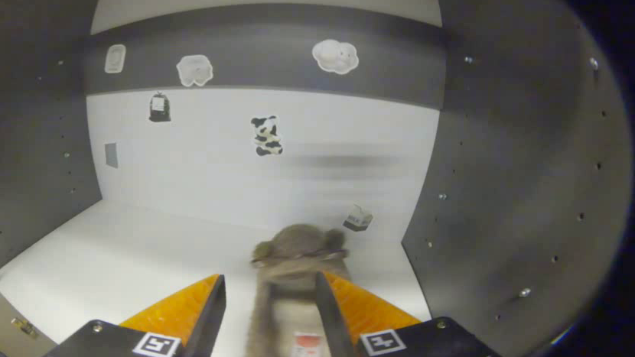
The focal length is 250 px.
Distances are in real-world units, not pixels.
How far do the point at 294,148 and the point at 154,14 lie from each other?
0.29 meters

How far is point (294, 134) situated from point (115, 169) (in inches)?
11.64

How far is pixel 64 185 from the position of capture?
0.714 ft

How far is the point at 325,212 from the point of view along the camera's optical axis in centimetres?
32.0

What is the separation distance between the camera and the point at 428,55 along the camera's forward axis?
23.7 cm

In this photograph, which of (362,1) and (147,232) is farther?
(147,232)

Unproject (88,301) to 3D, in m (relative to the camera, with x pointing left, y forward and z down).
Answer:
(0.216, 0.130, 0.145)

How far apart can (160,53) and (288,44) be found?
166 millimetres

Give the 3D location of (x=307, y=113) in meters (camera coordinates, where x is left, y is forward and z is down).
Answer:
(0.010, 0.267, -0.083)

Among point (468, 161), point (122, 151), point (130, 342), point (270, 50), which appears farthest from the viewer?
point (122, 151)

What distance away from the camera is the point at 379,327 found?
0.269 ft

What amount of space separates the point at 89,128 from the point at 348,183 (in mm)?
408

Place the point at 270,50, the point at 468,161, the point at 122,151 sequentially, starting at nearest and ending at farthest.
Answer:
the point at 468,161
the point at 270,50
the point at 122,151

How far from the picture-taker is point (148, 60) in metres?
0.23

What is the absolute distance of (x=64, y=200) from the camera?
0.717ft

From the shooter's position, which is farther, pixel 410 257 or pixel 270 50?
pixel 410 257

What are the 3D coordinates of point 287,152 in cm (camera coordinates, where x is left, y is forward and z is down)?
(3.5, 28.6, -3.5)

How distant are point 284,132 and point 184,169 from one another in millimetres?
150

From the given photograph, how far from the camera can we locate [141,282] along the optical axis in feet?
0.61

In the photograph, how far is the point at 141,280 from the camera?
7.47 inches

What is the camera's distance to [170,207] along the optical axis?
320 millimetres

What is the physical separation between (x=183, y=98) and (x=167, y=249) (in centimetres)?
21.9
